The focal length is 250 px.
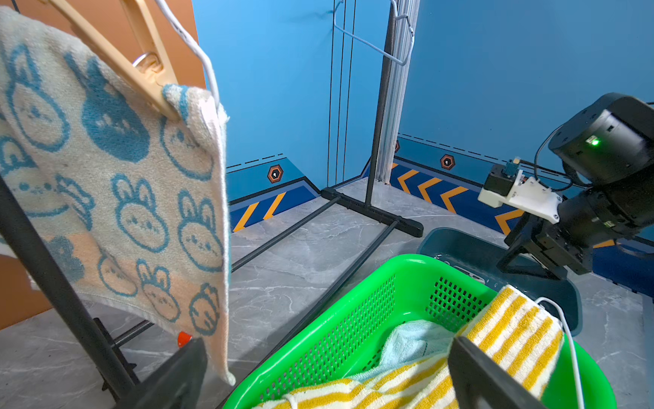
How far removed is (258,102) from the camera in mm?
550

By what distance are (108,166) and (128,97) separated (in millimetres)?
66

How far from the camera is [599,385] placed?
260 millimetres

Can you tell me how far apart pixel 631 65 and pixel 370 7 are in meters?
0.564

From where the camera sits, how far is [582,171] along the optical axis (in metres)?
0.267

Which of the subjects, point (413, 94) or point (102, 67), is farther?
point (413, 94)

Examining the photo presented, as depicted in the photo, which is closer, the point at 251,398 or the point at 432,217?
the point at 251,398

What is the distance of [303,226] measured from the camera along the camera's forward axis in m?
0.649

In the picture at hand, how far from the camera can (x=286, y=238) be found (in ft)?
1.986

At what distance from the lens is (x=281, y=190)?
26.77 inches

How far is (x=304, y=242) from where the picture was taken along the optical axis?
1.950ft

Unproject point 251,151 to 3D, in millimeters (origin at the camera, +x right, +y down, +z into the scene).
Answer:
(-172, -111, 581)

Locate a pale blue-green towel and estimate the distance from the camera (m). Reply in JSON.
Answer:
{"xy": [414, 338], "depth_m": 0.377}

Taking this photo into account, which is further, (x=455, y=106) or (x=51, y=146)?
(x=455, y=106)

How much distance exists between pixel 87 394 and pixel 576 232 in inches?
24.78

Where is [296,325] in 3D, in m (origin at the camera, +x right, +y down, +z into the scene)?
(-0.048, 0.179, 0.399)

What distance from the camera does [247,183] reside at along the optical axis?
1.977ft

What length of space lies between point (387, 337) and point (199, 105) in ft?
1.295
